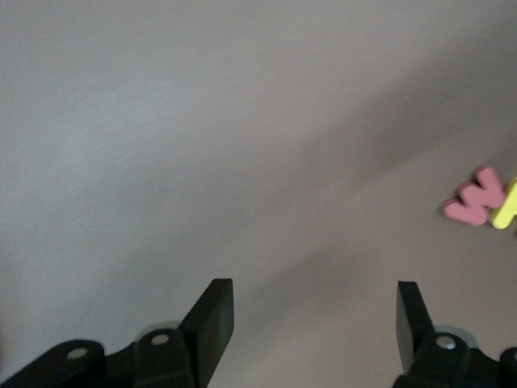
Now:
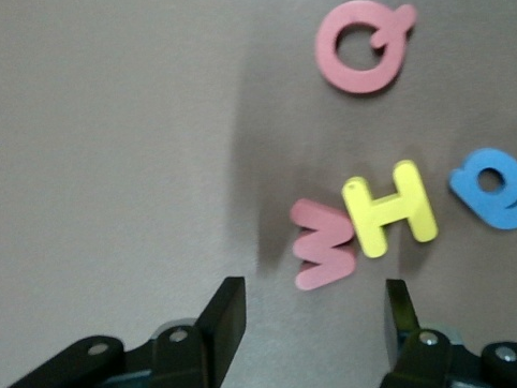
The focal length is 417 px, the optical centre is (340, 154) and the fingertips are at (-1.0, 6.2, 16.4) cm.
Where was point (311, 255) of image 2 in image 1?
[468, 199]
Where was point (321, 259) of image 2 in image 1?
[470, 206]
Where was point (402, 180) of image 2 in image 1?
out of view
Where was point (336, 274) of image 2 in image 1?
[469, 220]
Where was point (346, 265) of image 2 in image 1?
[479, 219]
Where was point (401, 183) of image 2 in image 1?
out of view
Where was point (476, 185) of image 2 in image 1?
out of view
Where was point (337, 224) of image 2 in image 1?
[497, 196]
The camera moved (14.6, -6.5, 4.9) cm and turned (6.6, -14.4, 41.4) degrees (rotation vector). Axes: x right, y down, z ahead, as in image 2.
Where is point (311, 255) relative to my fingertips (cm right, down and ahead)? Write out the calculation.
Match in image 1: (468, 199)
Lens distortion: small
With the camera's turn undone = (468, 199) rotated by (-6.6, 14.4, -41.4) degrees = (602, 104)
Parallax in x = 602 - 311 = 291 px
Pixels from centre = 602 - 340 = 262 px
Depth = (focal length * move right - pixels from centre * move ahead) / parallax = (417 * 14.6 - 262 * 4.9) / 291 = (6088.2 - 1283.8) / 291 = 4804.4 / 291 = 16.5 cm
Right of the camera = (x - centre x) * depth / focal length = (311 - 340) * 16.5 / 417 = -1.1 cm
Down from the camera = (y - centre y) * depth / focal length = (255 - 154) * 16.5 / 417 = 4.0 cm
From the fingertips = (right, down, depth) - fingertips = (-1.1, 4.0, 16.5) - (-1.0, 6.2, 16.4) = (-0.1, -2.2, 0.1) cm
Would closing now pinch that exact spot? no
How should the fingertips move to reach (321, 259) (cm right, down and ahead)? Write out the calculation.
Match in image 1: (470, 206)
Lens distortion: small
With the camera's turn undone = (470, 206) rotated by (-6.6, 14.4, -41.4) degrees = (610, 108)
Parallax in x = 610 - 321 = 289 px
Pixels from centre = 610 - 340 = 270 px
Depth = (focal length * move right - pixels from centre * move ahead) / parallax = (417 * 14.6 - 270 * 4.9) / 289 = (6088.2 - 1323) / 289 = 4765.2 / 289 = 16.5 cm
Right of the camera = (x - centre x) * depth / focal length = (321 - 340) * 16.5 / 417 = -0.8 cm
Down from the camera = (y - centre y) * depth / focal length = (259 - 154) * 16.5 / 417 = 4.2 cm
From the fingertips = (right, down, depth) - fingertips = (-0.8, 4.2, 16.5) - (-1.0, 6.2, 16.4) = (0.2, -2.0, 0.1) cm
Would closing now pinch that exact spot? no
